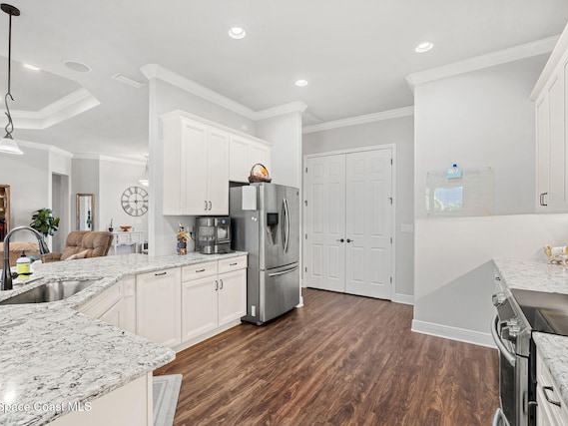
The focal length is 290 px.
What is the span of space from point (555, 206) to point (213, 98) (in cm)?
364

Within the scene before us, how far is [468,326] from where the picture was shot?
310 centimetres

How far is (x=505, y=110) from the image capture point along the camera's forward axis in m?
2.97

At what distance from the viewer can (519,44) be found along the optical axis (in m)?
2.83

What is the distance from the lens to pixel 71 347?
990 mm

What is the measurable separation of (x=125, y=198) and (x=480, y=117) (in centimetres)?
833

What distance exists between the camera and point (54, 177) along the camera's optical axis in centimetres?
770

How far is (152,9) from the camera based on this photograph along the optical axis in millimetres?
2270

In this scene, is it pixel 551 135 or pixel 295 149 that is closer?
pixel 551 135

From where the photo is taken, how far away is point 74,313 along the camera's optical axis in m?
1.32

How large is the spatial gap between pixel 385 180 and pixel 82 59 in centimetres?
416

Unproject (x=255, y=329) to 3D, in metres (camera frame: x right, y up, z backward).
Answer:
(-0.34, -1.35, -3.39)

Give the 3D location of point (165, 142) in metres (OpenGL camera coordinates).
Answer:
(-1.31, 0.78, -3.19)

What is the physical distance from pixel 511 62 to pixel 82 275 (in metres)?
4.26

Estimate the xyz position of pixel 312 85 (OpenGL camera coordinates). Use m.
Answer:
(0.35, 1.59, -3.67)

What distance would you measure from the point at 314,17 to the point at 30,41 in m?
2.59

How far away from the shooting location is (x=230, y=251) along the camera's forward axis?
3.57 meters

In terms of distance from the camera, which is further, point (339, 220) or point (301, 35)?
point (339, 220)

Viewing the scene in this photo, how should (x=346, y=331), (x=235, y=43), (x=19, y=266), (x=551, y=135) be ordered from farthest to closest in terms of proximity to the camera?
(x=346, y=331)
(x=235, y=43)
(x=551, y=135)
(x=19, y=266)

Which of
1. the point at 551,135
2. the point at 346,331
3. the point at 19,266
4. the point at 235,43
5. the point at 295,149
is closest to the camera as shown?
the point at 19,266

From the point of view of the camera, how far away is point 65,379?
793 millimetres

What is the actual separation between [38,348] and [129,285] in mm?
1452

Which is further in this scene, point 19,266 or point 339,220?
point 339,220
